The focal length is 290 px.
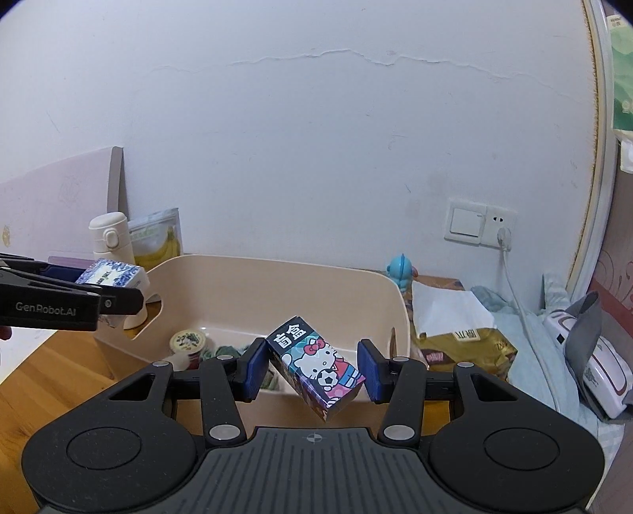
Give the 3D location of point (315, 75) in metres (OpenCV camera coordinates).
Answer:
(0.004, -0.398, 0.482)

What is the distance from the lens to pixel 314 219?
2.011 feet

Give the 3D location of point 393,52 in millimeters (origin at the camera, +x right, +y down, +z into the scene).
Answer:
(156, -438, 436)

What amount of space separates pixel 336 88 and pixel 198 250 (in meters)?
0.486

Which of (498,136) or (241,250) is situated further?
(241,250)

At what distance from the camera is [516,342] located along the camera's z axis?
38.1cm

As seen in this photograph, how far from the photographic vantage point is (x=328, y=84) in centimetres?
48.8

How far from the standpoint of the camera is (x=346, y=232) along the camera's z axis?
615 millimetres

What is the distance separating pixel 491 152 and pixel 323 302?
47.0 cm

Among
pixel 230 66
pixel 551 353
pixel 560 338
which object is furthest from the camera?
pixel 230 66

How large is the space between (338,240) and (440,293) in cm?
29.6

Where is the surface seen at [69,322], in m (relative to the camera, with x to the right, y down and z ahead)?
(-0.127, 0.023, 0.115)

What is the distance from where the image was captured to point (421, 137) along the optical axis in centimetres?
50.5

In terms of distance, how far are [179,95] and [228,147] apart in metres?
0.188

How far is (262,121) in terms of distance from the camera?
0.538 metres

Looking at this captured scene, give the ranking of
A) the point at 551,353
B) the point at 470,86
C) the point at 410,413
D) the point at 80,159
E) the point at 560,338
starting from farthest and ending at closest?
the point at 80,159, the point at 470,86, the point at 560,338, the point at 551,353, the point at 410,413

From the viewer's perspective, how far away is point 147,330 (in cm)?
32.3

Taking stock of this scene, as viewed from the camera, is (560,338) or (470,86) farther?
(470,86)

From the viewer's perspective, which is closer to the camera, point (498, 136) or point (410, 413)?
point (410, 413)

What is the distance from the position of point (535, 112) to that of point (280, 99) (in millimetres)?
547

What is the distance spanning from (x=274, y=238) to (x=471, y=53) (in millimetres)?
596

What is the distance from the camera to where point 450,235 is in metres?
0.577

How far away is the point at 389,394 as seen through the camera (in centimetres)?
9.7
